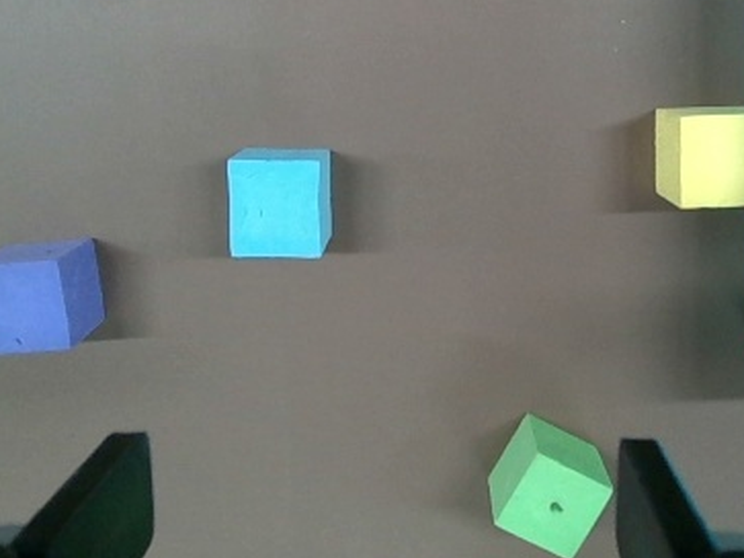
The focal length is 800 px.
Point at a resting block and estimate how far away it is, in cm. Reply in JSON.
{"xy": [550, 487], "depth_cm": 53.0}
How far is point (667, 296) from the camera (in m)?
0.573
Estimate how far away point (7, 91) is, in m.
0.545
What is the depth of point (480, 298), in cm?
57.2
